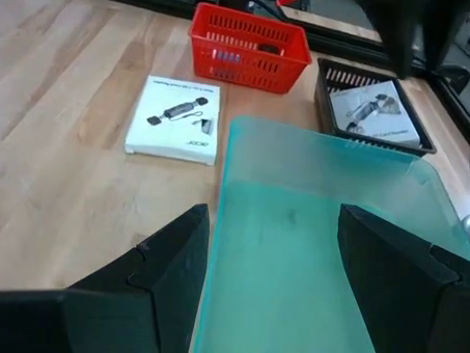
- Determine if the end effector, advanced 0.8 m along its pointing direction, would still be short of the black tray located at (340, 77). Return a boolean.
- false
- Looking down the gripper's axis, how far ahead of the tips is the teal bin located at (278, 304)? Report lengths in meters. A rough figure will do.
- 0.10 m forward.
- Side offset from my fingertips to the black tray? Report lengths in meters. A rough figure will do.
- Maybe 0.11 m right.
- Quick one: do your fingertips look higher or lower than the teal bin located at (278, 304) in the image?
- The fingertips are higher in the image.
